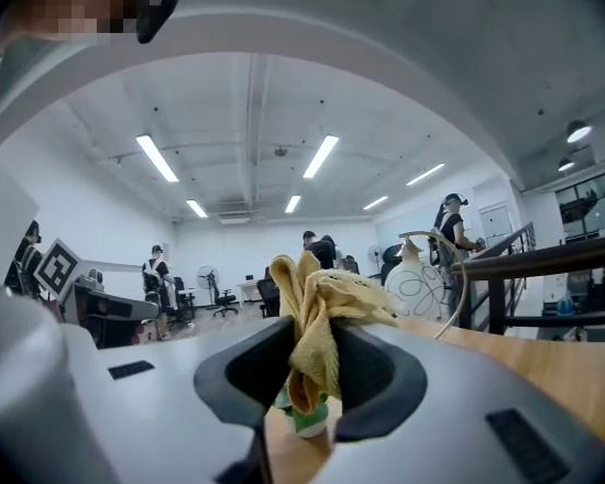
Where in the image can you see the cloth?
[316, 325]

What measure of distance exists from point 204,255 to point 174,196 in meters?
2.114

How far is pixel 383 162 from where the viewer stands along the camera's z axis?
406.5 centimetres

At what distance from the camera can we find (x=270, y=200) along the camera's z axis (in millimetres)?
5541

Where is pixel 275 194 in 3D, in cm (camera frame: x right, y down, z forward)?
(-87.0, -151.7, 515.4)

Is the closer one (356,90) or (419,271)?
(419,271)

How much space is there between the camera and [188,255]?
503.1 cm

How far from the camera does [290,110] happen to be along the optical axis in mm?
2341

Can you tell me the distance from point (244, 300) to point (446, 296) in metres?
5.343

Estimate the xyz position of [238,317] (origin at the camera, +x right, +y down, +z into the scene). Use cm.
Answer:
(-159.8, 185.7, 383.0)

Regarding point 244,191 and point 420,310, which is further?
point 244,191

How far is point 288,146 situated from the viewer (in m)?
2.435

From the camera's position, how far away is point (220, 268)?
5172 mm

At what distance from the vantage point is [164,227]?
4398 mm

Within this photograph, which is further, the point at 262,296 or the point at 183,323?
the point at 183,323

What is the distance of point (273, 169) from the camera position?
154.28 inches

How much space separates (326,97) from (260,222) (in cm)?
431.5

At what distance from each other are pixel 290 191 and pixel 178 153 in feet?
10.755
